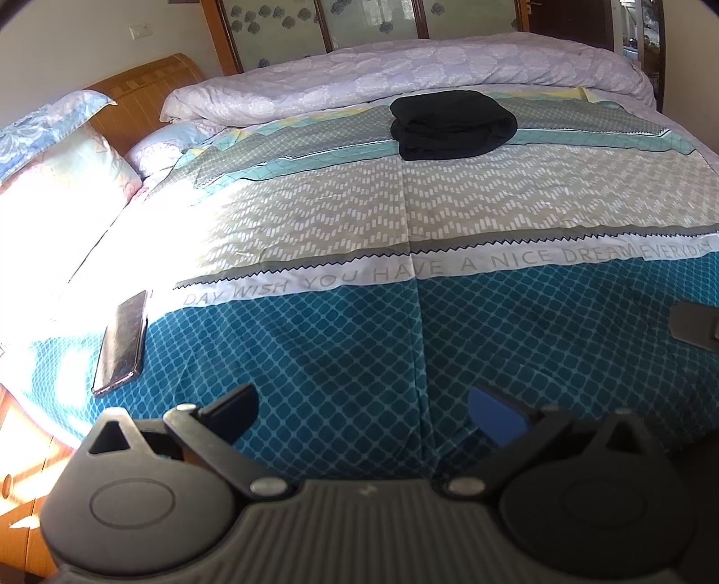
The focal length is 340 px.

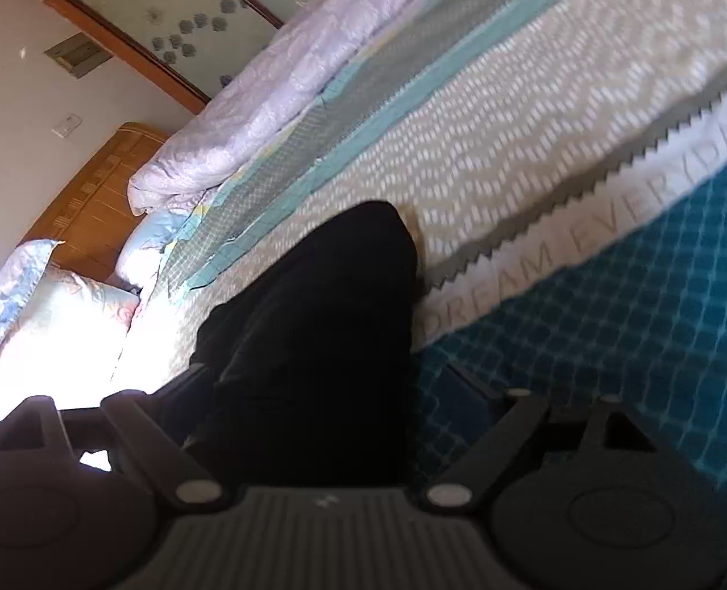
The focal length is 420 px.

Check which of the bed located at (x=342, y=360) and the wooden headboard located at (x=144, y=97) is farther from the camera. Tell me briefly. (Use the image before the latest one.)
The wooden headboard.
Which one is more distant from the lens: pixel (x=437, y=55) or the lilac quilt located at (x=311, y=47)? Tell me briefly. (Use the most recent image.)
The lilac quilt located at (x=311, y=47), by depth.
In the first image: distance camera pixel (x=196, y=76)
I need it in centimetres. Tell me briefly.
151.7 cm from the camera.
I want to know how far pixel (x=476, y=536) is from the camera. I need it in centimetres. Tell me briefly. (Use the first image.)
I'd estimate 4.6 cm.
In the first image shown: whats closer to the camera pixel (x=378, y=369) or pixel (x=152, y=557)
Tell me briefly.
Looks like pixel (x=152, y=557).
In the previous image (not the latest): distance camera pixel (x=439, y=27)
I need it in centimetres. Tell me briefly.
That's 137.5 cm.
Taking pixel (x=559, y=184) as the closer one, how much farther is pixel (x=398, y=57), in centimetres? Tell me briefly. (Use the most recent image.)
It's 35.9 cm deeper.
